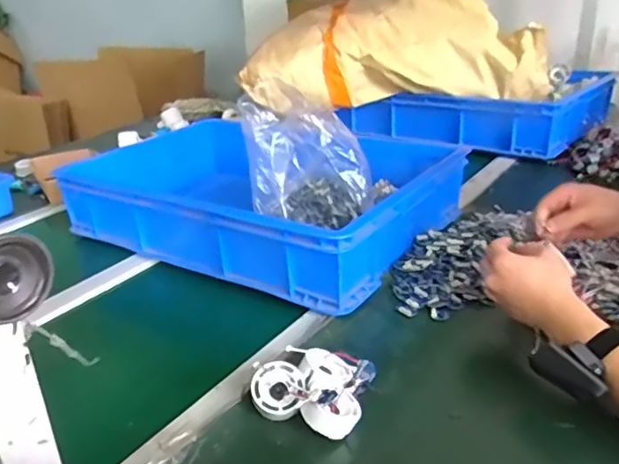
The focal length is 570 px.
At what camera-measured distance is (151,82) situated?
7.477 feet

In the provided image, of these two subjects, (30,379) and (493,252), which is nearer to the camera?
(30,379)

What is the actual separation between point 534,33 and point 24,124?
2.177 m

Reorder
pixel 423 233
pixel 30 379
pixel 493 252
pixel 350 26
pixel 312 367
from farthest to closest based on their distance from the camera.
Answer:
pixel 350 26 → pixel 423 233 → pixel 493 252 → pixel 312 367 → pixel 30 379

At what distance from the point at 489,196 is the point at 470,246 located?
0.286 meters

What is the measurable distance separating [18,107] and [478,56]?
2075mm

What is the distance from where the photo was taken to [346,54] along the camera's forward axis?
51.61 inches

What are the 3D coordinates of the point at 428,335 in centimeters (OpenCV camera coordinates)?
(14.6, 12.9, 71.5)

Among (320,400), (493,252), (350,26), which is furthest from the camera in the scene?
(350,26)

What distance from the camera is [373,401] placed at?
0.600 metres

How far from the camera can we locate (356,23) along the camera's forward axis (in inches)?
54.17

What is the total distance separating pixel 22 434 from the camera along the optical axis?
379mm

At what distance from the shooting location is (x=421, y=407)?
0.594 meters

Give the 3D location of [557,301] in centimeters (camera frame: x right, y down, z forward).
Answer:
(25.7, 7.3, 61.4)

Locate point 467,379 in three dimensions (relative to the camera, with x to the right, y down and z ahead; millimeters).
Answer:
(178, 167, 651)

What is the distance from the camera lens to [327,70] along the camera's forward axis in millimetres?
1331

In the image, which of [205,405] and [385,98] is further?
[385,98]

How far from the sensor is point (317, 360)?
1.982 feet

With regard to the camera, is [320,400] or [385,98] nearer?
[320,400]

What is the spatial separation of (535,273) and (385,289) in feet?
0.706

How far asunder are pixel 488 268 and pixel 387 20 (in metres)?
0.862

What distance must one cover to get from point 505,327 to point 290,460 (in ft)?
1.156

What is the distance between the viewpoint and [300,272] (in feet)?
2.433
